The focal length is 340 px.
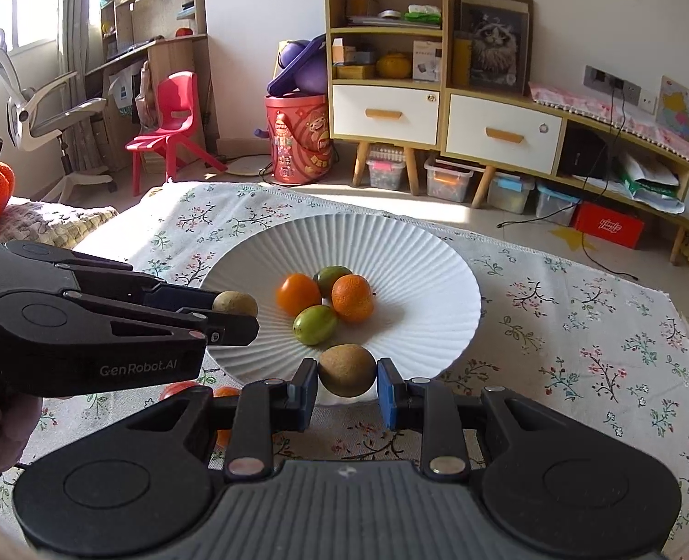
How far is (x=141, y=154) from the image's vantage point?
4.581ft

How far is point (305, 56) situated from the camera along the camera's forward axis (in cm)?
98.9

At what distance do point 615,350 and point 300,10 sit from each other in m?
1.515

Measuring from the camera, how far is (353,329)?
257mm

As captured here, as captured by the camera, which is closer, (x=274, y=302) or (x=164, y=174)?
(x=274, y=302)

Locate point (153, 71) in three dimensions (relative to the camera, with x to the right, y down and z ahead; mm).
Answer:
(-891, -978, 1186)

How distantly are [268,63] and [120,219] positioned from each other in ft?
4.085

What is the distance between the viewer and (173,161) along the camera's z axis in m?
1.168

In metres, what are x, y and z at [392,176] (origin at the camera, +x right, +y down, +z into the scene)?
(0.173, -0.373, 1.185)

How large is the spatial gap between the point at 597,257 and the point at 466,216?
0.477 m

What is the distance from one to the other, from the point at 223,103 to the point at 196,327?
1.721 meters

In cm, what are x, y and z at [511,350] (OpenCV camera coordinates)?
(13.5, 5.6, 24.7)

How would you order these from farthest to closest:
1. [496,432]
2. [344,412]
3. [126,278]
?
[344,412]
[126,278]
[496,432]

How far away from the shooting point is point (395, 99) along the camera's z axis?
96.9 cm

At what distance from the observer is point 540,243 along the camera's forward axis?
3.142 ft

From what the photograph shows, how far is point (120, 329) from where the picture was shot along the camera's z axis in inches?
3.98

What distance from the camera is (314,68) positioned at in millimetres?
1029

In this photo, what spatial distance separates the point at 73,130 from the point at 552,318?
2194mm

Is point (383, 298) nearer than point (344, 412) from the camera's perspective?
No

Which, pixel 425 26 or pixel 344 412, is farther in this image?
pixel 425 26

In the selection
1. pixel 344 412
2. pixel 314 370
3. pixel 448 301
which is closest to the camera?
pixel 314 370

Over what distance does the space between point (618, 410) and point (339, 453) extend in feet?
0.719

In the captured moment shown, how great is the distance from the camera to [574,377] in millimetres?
219
